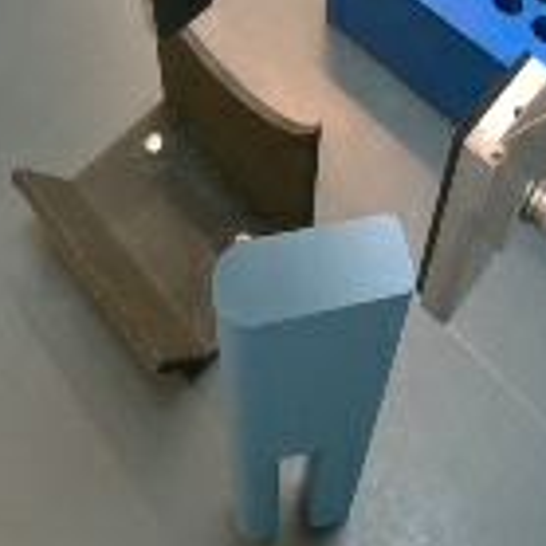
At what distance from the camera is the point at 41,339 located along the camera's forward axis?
0.319 m

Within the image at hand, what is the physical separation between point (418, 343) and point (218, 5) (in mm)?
230

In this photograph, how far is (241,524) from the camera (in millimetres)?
271

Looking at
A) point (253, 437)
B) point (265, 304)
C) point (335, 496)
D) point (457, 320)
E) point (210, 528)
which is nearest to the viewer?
point (265, 304)

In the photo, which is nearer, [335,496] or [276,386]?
[276,386]

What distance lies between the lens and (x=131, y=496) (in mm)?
287

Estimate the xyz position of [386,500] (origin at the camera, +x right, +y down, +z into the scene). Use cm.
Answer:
(5.3, 8.0, 28.9)

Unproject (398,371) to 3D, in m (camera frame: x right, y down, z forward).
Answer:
(0.064, 0.038, 0.315)

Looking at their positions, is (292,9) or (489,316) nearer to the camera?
(489,316)

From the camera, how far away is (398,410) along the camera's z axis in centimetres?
30.7

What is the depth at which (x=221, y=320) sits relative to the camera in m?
0.159

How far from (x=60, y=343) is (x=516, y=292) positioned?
0.802 feet

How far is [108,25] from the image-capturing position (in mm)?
417

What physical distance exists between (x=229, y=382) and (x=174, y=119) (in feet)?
0.716

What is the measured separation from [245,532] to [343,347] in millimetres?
126

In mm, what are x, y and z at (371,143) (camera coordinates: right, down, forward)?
(61, -60, 377)

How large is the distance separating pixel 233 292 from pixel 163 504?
6.08 inches

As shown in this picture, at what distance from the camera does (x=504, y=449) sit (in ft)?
0.981

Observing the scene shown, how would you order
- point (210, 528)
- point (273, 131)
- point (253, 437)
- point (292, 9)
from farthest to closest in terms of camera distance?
point (292, 9), point (273, 131), point (210, 528), point (253, 437)

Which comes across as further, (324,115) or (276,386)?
(324,115)

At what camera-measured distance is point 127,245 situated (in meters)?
0.335

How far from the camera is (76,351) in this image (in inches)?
12.47

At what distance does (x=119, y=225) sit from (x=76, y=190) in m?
0.032
